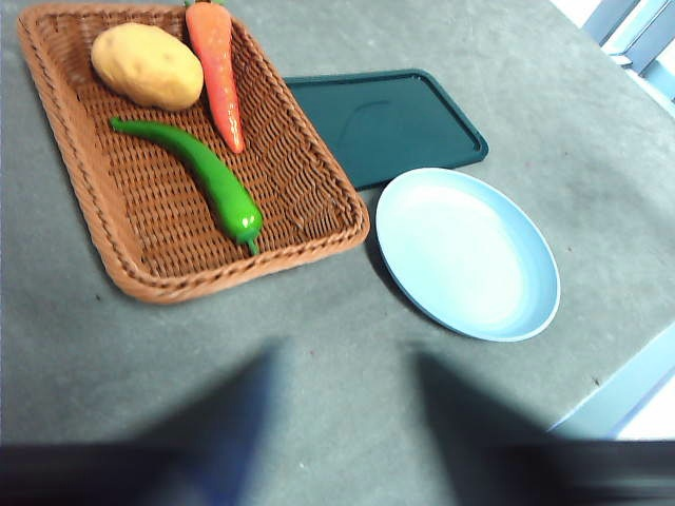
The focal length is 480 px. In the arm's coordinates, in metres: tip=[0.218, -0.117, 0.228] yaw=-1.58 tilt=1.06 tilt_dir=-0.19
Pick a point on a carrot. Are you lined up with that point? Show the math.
Carrot: pixel (216, 70)
Going straight down, the gripper lands: below the image
Offset right in the image ~ -0.075 m
Offset up in the image ~ 0.343 m
Image right, in the arm's axes = (cos(yaw), sin(yaw)) = (cos(-1.58), sin(-1.58)) = (-0.009, -1.000)
Image up, in the arm's axes = (-sin(yaw), cos(yaw)) = (1.000, -0.009)
Move = offset right * image right + offset up * image up = -0.075 * (-0.009, -1.000) + 0.343 * (1.000, -0.009) = (0.344, 0.072) m
Goal = tip + move = (0.218, -0.117) + (0.344, 0.072) = (0.562, -0.045) m
Distance to move = sqrt(0.344**2 + 0.072**2) = 0.351 m
Lined up (within 0.02 m)? 0.351 >= 0.02, so no
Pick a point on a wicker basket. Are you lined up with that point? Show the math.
Wicker basket: pixel (78, 188)
Going straight down, the gripper lands: below the image
Offset right in the image ~ -0.138 m
Offset up in the image ~ 0.173 m
Image right, in the arm's axes = (cos(yaw), sin(yaw)) = (cos(-1.58), sin(-1.58)) = (-0.009, -1.000)
Image up, in the arm's axes = (-sin(yaw), cos(yaw)) = (1.000, -0.009)
Move = offset right * image right + offset up * image up = -0.138 * (-0.009, -1.000) + 0.173 * (1.000, -0.009) = (0.174, 0.136) m
Goal = tip + move = (0.218, -0.117) + (0.174, 0.136) = (0.392, 0.019) m
Distance to move = sqrt(0.174**2 + 0.136**2) = 0.221 m
Lined up (within 0.02 m)? 0.221 >= 0.02, so no
